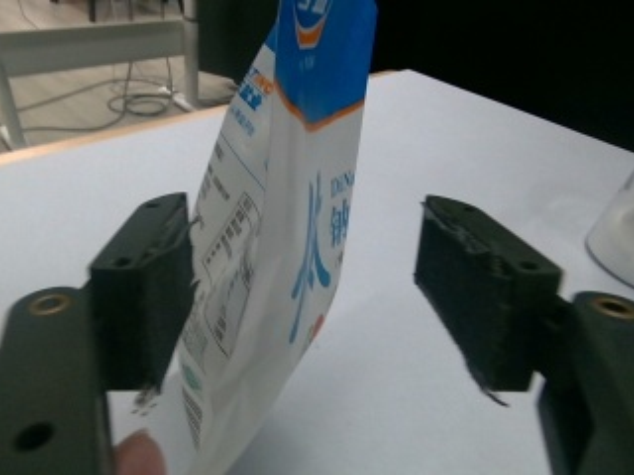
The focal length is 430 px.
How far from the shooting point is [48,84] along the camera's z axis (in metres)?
1.959

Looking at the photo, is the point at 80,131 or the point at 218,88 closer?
the point at 80,131

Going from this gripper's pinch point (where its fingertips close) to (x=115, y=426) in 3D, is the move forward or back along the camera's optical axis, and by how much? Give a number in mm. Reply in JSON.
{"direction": "forward", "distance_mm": 56}

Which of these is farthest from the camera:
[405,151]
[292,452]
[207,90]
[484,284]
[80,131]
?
[207,90]

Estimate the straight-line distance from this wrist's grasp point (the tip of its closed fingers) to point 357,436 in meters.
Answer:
0.113

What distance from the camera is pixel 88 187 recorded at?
29.2 cm

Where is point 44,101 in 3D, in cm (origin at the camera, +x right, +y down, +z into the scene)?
(-122.4, -61.2, 181.9)

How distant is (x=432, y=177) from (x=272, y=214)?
32.0cm

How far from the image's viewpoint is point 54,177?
295mm

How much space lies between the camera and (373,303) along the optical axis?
252 mm

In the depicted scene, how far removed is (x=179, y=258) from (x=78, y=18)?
10.983 feet

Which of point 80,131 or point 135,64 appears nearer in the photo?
point 80,131

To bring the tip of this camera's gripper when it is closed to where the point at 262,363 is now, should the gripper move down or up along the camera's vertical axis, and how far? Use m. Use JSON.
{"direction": "down", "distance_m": 0.027}

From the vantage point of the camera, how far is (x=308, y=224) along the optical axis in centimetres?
10.0

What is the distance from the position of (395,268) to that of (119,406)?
0.177 metres

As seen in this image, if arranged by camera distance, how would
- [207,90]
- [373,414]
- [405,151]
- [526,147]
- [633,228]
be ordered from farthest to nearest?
[207,90] > [526,147] > [405,151] > [633,228] > [373,414]

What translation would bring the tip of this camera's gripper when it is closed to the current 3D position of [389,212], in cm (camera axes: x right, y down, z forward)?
(5.4, -2.1, 21.8)

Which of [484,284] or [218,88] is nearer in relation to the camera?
[484,284]

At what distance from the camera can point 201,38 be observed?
75.19 inches

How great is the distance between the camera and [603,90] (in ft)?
3.623

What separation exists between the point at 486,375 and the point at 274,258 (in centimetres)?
4.8

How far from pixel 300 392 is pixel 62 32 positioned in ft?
5.404

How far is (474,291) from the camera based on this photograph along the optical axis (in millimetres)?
89

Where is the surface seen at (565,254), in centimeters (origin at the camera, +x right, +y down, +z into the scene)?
(17.8, 1.2, 32.6)

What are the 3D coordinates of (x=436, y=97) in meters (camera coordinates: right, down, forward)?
(0.151, -0.178, 0.562)

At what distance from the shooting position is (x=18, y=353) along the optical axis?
59mm

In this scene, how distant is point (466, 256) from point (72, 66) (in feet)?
5.779
